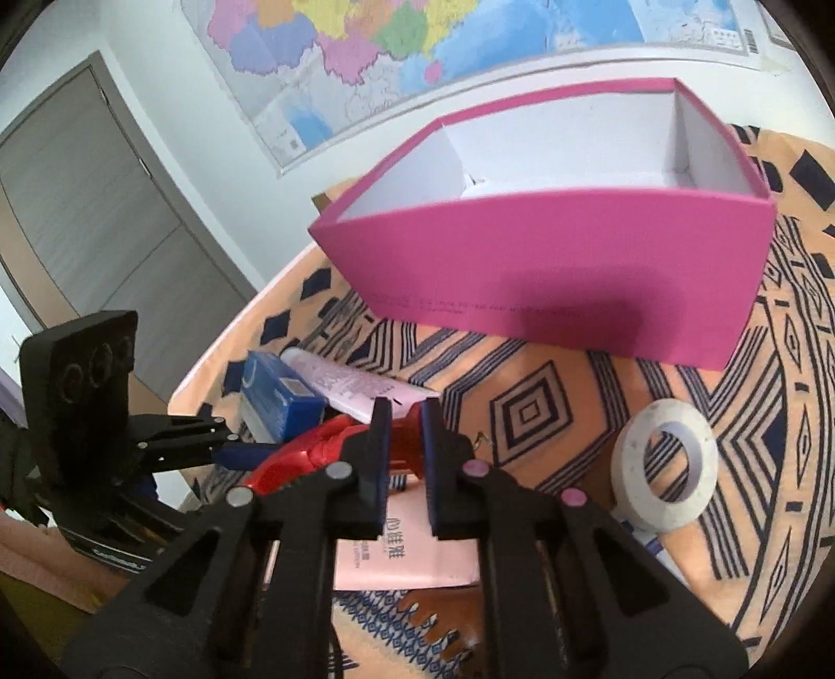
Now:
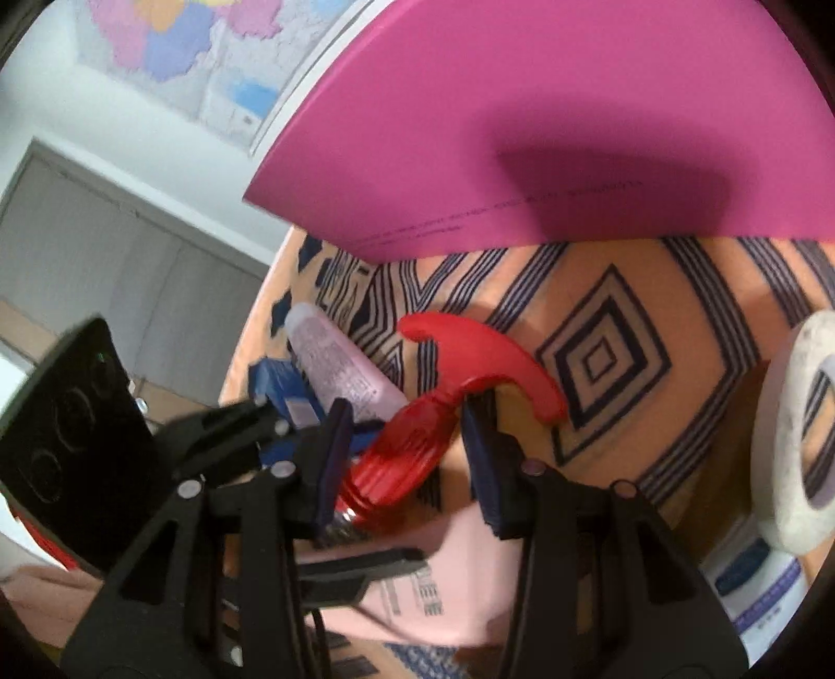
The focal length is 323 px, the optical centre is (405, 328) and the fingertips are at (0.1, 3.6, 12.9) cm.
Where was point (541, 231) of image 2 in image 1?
[513, 330]
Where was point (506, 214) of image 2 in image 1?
[494, 314]
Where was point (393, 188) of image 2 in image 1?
[431, 274]
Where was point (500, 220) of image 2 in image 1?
[488, 316]
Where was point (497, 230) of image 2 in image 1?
[484, 321]
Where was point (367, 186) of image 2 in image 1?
[414, 266]
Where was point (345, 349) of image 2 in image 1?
[344, 372]
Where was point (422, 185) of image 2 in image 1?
[450, 280]
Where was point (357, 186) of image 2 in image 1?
[407, 263]
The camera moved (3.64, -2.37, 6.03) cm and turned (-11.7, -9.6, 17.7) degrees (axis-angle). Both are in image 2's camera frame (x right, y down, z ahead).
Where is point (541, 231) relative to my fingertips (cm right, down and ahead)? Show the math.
In image 1: (513, 330)
Lens distortion: too large to triangulate
Estimated depth ≈ 11.8 cm
Right of the camera ≈ 5.5 cm
Down from the camera ≈ -3.9 cm
From the fingertips = (right, down, depth) − fingertips = (5.5, -3.9, 11.8) − (0.1, 3.6, 12.9) = (5.4, -7.5, -1.1) cm
Is that point where the fingertips would close? no
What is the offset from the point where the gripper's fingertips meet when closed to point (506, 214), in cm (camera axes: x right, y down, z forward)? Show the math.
In image 1: (494, 314)
Lens distortion: small
With the camera's turn undone = (494, 314) rotated by (11.7, 9.6, -17.7) degrees = (540, 206)
Parallax in x = 540 − 506 = 34 px
Pixels from centre = 540 − 405 = 135 px
Depth = (focal length × move right − pixels from centre × move ahead) ÷ parallax = (323 × 3.64 − 135 × 6.03) ÷ 34 = (1175.72 − 814.05) ÷ 34 = 361.67 ÷ 34 = 10.6 cm
Right of the camera ≈ 3.6 cm
Down from the camera ≈ -4.0 cm
From the fingertips = (right, down, depth) − fingertips = (3.6, -4.0, 10.6) − (0.1, 3.6, 12.9) = (3.5, -7.6, -2.3) cm
Is that point where the fingertips would close? no
